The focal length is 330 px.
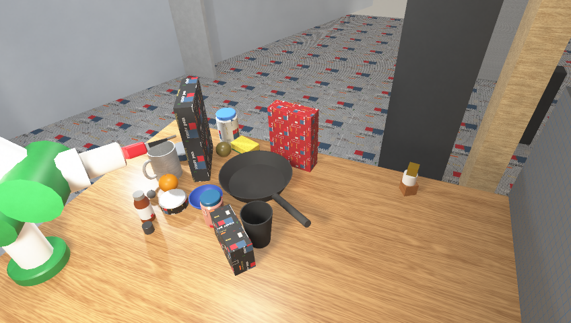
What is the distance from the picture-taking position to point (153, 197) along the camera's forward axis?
106.3cm

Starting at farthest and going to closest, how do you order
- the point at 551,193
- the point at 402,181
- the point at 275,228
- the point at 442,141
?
the point at 442,141
the point at 402,181
the point at 275,228
the point at 551,193

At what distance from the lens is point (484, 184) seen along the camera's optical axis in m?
1.760

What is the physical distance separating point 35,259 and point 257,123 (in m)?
1.965

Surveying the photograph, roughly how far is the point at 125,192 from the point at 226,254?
46.5 cm

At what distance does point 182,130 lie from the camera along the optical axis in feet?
3.255

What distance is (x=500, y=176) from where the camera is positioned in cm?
169.9

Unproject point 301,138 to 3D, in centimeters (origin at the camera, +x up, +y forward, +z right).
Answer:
(7.2, 107.2, 5.1)

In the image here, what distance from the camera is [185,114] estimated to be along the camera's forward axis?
37.86 inches

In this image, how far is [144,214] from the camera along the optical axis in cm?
96.6

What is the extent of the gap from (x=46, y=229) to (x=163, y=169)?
36.7 cm

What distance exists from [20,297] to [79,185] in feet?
1.438

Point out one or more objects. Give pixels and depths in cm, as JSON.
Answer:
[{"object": "sponge", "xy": [244, 145], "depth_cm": 122.5}, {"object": "cup", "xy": [257, 216], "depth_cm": 91.6}, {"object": "box", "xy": [294, 133], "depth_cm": 107.3}, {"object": "mug", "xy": [164, 161], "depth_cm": 107.3}]

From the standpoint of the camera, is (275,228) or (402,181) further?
(402,181)

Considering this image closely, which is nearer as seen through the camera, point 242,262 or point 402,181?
point 242,262

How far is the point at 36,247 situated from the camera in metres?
0.822

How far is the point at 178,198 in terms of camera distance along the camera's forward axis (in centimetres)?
101.5

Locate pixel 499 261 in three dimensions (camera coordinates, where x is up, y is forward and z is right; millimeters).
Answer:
(-254, 847, 542)
